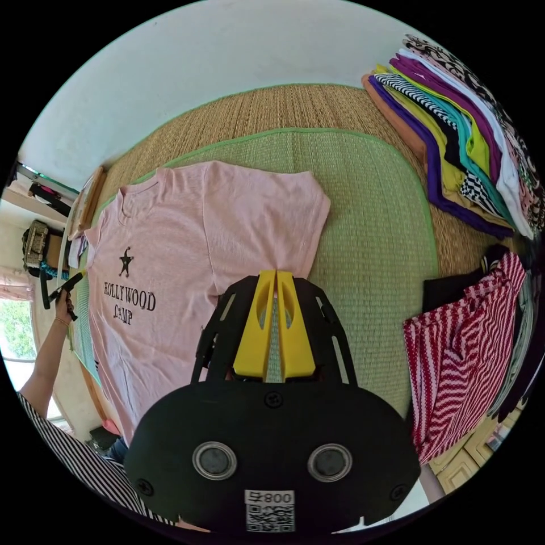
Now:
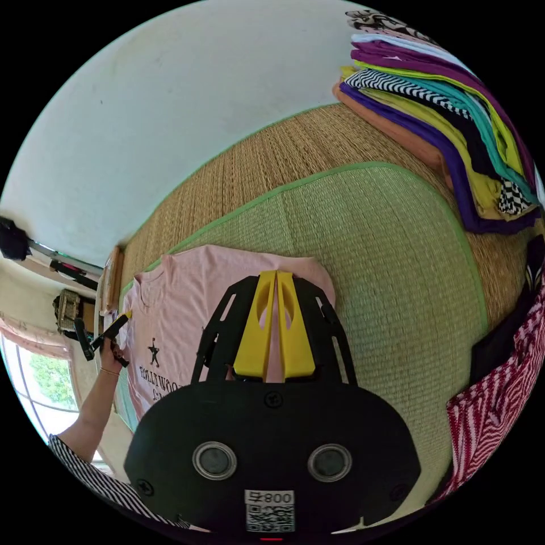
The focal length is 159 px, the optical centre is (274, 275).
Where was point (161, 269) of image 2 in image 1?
[153, 181]
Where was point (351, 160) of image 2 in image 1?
[354, 129]
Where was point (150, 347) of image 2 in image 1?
[122, 257]
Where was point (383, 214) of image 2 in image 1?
[367, 167]
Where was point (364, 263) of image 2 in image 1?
[345, 191]
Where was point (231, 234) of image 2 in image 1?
[238, 152]
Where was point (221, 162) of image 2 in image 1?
[240, 99]
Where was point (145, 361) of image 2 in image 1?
[112, 274]
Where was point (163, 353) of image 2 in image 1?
[136, 263]
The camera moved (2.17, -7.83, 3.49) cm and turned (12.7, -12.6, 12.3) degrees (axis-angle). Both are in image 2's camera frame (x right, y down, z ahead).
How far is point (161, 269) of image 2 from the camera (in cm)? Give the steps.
Match in image 1: (153, 181)
Lens distortion: too large to triangulate
Depth ≈ 31.4 cm
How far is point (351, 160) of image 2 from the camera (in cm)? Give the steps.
Match in image 1: (354, 129)
Lens distortion: too large to triangulate
Depth ≈ 17.5 cm
